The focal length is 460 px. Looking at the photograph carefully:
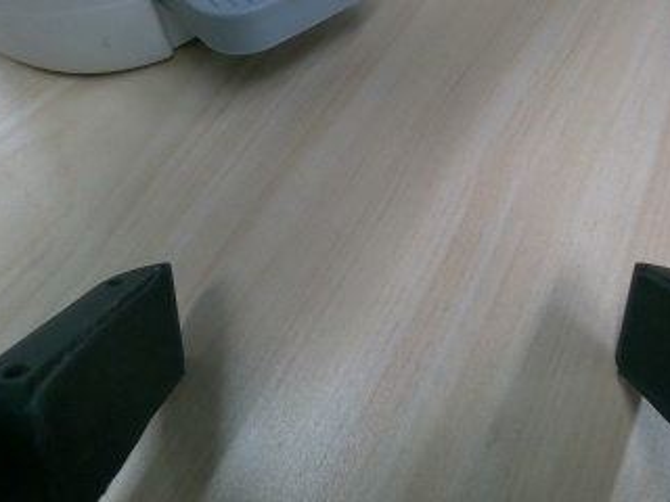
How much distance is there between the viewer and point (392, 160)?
0.12 m

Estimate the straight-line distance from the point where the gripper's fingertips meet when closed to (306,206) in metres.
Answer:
0.03

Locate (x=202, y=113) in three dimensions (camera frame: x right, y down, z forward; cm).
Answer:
(-3.8, -3.9, 13.2)

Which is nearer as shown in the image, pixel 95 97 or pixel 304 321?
pixel 304 321

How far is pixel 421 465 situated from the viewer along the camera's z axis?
0.09 metres

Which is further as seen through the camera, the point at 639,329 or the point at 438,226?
the point at 438,226

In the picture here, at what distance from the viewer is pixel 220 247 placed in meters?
0.11

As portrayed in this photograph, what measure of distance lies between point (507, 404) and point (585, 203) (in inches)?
2.26

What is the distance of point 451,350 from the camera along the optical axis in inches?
3.89

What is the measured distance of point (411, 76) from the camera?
13.7cm

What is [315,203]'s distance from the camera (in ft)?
0.38

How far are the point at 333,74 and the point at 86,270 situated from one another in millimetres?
87

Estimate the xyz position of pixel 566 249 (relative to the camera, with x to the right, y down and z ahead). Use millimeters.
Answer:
(57, 0, 109)

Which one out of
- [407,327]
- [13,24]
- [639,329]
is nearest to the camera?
[639,329]

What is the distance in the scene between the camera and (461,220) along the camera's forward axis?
114 mm

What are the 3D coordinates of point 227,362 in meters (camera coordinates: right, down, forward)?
(-0.023, 0.024, 0.099)

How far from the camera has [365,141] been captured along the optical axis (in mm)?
126

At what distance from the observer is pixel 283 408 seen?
0.09 metres

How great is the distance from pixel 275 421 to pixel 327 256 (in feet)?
0.13

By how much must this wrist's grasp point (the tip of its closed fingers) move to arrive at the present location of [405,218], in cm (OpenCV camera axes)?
(0.3, -1.6, 0.1)

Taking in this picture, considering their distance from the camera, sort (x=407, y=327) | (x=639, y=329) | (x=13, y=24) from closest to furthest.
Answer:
1. (x=639, y=329)
2. (x=407, y=327)
3. (x=13, y=24)

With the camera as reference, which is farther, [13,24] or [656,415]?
[13,24]

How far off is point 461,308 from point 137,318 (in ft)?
0.22

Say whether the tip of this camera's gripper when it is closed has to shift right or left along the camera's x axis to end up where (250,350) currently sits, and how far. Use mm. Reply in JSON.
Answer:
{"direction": "left", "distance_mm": 33}

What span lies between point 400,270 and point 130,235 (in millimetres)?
67

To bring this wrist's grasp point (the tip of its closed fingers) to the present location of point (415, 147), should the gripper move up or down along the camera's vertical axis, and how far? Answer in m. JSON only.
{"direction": "up", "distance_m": 0.036}

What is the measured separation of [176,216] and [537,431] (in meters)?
0.10
